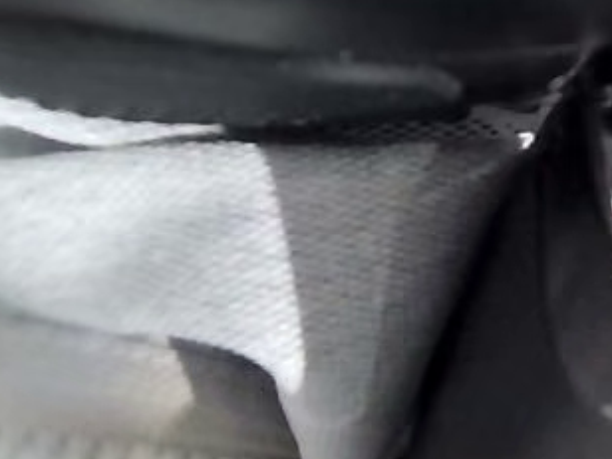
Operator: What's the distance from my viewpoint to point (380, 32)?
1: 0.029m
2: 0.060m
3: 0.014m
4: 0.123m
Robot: 2
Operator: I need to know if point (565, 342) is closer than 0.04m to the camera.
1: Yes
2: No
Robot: 2
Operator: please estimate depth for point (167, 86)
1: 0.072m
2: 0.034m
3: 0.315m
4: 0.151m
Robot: 1
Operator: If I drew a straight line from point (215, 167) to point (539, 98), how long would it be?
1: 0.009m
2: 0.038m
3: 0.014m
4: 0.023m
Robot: 2
